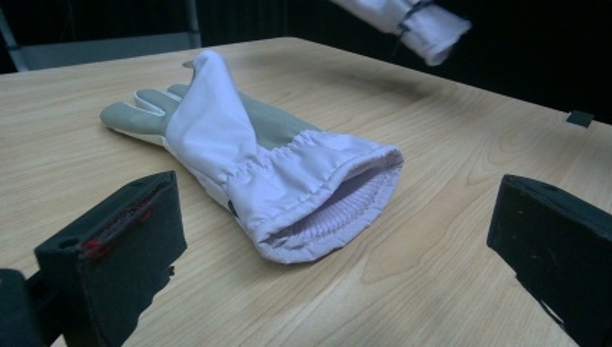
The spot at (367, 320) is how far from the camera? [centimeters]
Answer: Close to 14.0 centimeters.
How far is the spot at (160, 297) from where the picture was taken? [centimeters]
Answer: I'd say 14.3 centimeters.
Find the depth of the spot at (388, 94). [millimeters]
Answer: About 387 millimeters.
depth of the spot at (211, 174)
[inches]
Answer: Its depth is about 7.2 inches.
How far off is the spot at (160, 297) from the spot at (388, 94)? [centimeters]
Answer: roughly 33.5 centimeters
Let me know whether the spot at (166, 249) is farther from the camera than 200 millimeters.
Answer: nope
